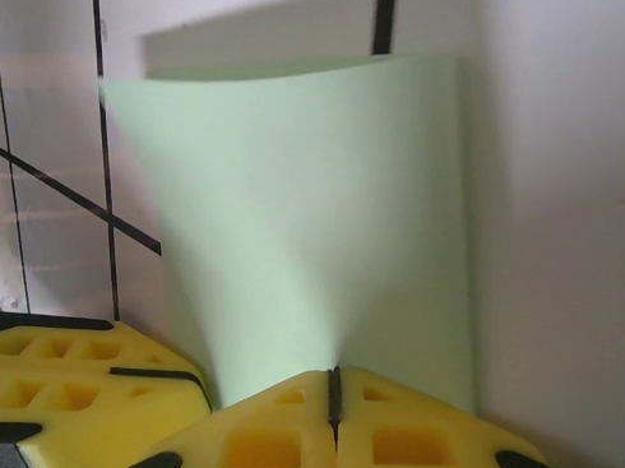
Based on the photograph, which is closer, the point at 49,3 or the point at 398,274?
the point at 398,274

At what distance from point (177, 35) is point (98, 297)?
0.105 meters

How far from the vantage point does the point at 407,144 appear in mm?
73

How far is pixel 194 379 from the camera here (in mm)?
131

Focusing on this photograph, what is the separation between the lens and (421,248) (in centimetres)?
7.6

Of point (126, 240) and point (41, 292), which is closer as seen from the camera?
point (126, 240)

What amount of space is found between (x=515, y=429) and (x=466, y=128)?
44 millimetres

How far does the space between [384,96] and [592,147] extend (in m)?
0.029

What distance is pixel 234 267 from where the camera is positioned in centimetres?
11.4

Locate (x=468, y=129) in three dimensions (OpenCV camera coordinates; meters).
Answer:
(0.022, -0.014, 0.068)

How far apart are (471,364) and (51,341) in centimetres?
11.7

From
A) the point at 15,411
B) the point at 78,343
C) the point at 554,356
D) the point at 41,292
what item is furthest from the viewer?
the point at 41,292

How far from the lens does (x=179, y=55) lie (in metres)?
0.114

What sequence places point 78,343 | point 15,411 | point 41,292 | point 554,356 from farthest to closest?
point 41,292
point 78,343
point 15,411
point 554,356

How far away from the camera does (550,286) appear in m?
0.065

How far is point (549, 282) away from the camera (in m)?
0.065

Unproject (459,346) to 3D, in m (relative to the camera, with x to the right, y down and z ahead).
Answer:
(0.022, 0.017, 0.076)

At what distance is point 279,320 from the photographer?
10.6 cm

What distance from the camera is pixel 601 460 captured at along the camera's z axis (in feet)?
0.213

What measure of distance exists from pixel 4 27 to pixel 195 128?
0.453ft

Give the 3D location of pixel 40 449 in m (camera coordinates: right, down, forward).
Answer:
(-0.055, 0.044, 0.105)

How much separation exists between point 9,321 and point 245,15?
11.4 cm

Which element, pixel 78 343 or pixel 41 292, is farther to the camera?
pixel 41 292
